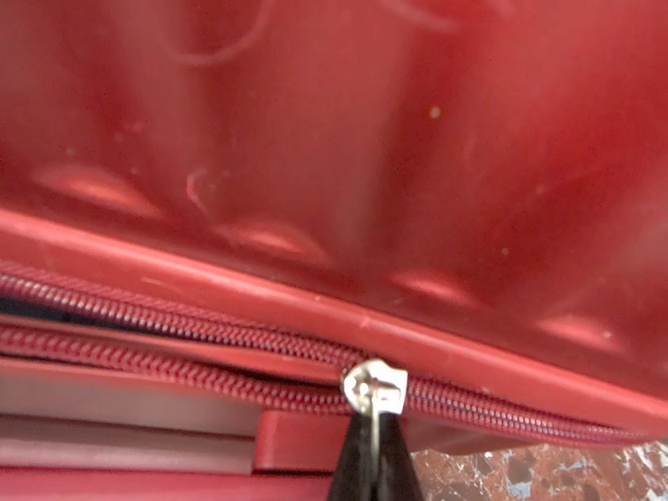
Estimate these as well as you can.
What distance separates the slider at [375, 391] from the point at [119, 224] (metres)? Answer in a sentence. The real-world distance between the slider at [375, 391] and the point at [119, 224] is approximately 0.065 m.
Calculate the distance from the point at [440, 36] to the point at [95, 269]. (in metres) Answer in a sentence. The point at [95, 269] lies at a distance from the point at [440, 36] of about 0.075 m.
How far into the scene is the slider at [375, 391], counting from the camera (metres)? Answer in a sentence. In this image, the depth of the slider at [375, 391] is roughly 0.084 m.
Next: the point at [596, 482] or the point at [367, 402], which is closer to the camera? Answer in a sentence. From the camera's viewpoint, the closer of the point at [596, 482] and the point at [367, 402] is the point at [367, 402].
